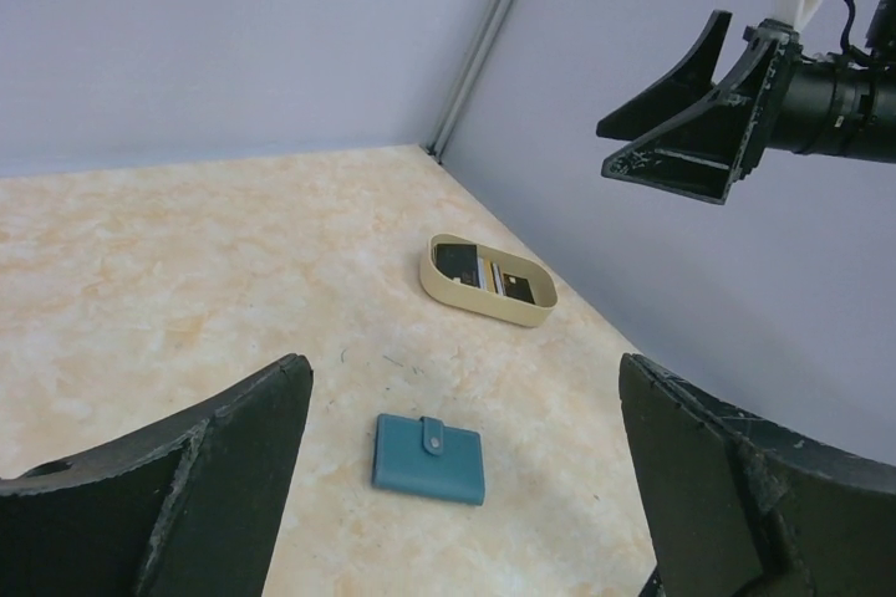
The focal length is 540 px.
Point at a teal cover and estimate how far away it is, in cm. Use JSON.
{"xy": [426, 453], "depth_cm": 49.5}
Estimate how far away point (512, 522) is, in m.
0.51
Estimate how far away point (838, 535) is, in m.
0.06
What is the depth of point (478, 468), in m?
0.51
